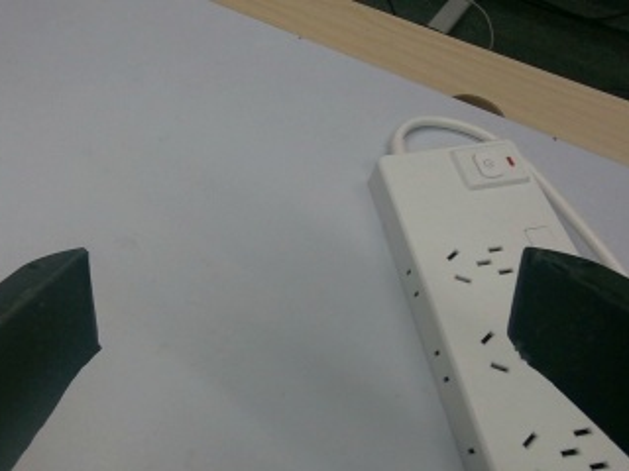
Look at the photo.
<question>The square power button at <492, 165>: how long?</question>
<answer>roughly 0.038 m</answer>
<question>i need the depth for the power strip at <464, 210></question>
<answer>roughly 0.231 m</answer>
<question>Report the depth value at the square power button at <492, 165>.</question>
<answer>roughly 0.243 m</answer>
